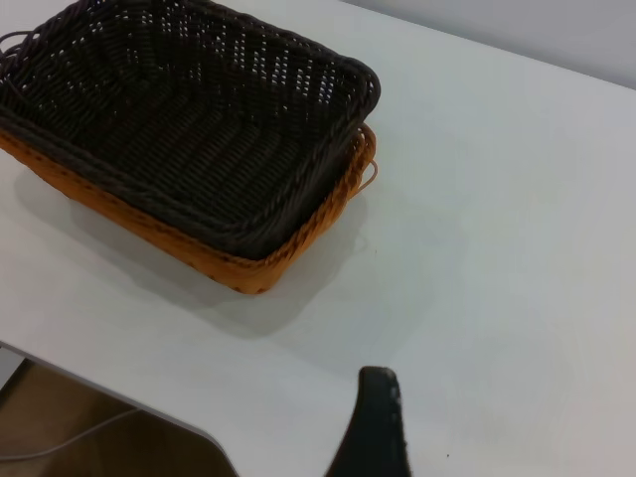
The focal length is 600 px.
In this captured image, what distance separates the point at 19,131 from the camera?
1.622 ft

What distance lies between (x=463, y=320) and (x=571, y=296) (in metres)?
0.105

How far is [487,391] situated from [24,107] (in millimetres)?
479

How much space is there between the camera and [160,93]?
0.661m

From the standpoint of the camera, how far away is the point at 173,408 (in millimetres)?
484

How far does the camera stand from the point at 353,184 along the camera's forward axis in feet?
1.609

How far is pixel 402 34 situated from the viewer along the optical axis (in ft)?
2.497

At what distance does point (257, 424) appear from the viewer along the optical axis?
0.479m

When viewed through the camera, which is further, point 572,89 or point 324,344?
point 572,89

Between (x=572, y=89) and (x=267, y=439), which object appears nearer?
(x=267, y=439)

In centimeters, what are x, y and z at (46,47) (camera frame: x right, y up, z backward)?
(-24.6, 18.2, -56.4)

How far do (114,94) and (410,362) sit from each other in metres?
0.413

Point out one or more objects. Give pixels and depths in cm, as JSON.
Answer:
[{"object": "brown basket", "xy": [248, 262], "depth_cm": 44.4}, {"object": "black basket", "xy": [189, 120], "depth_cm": 64.4}]

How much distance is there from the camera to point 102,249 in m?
0.567

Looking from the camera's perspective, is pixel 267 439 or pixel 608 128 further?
pixel 608 128

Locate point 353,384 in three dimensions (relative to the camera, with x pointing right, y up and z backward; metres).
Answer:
(0.033, -0.116, -0.499)

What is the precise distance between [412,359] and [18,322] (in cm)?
33.8

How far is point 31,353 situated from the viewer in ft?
1.668
